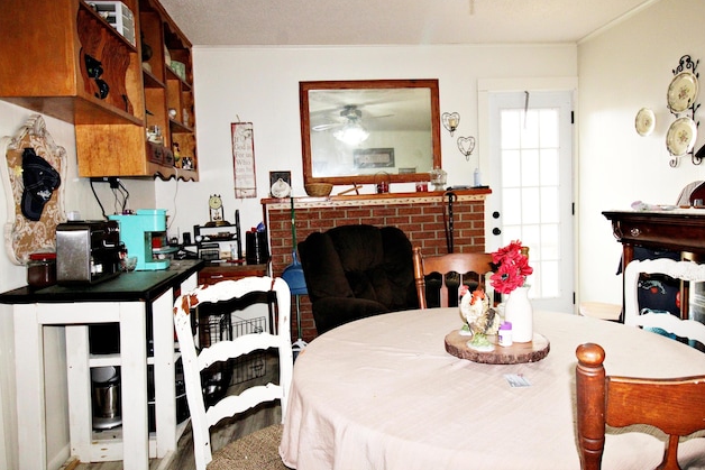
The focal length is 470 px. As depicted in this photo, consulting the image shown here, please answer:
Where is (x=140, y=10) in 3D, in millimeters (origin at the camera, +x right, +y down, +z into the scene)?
(-1337, -1418, 2956)

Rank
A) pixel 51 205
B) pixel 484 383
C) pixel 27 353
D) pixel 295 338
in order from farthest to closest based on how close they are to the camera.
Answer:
pixel 295 338
pixel 51 205
pixel 27 353
pixel 484 383

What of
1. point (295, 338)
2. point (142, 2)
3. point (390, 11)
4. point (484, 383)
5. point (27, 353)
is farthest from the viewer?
point (295, 338)

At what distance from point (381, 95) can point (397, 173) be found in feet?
2.29

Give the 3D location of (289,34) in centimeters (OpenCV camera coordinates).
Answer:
(-51, -161, 376)

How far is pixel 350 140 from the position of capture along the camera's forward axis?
410 cm

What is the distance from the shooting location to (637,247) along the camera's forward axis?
294cm

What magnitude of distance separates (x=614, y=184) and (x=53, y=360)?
407cm

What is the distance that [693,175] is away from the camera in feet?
10.1

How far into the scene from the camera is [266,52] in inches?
159

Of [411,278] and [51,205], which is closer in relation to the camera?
[51,205]

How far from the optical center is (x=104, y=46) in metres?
2.43

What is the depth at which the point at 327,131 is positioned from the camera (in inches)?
161

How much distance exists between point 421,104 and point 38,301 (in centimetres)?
331

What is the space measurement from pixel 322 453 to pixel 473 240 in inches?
133

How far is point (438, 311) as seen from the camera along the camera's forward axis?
1.90m

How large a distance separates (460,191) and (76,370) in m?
3.07

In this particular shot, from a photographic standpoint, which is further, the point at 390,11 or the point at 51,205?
the point at 390,11

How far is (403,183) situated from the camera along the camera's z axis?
13.8 feet

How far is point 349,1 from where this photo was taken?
3.17m

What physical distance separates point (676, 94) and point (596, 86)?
0.99m

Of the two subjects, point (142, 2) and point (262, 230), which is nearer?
point (142, 2)

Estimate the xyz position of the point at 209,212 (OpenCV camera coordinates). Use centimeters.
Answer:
(-123, -19, 404)
